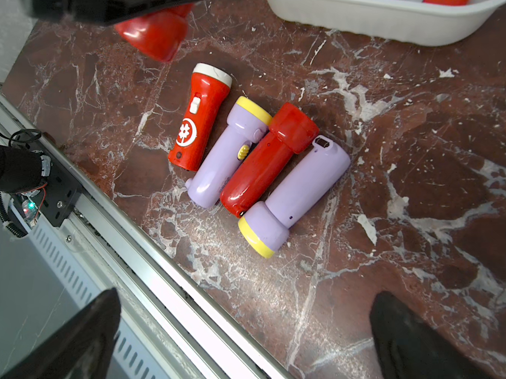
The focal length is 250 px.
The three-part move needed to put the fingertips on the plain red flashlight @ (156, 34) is 2 inches left, 3 inches up and 5 inches forward.
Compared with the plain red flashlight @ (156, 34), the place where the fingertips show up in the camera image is lower.
